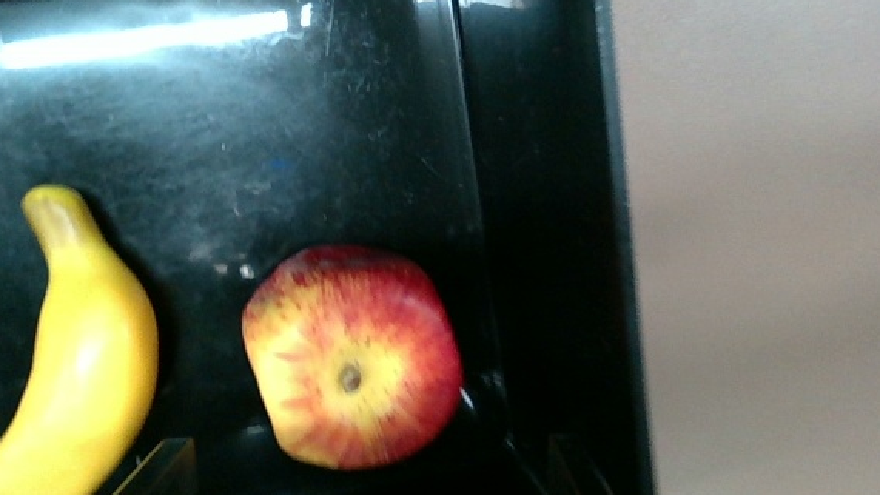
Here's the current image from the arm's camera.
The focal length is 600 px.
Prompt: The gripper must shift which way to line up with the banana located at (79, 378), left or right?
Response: Left

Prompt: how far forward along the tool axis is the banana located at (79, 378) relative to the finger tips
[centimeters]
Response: Approx. 2.3 cm

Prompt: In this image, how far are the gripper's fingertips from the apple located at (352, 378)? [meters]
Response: Approx. 0.022 m

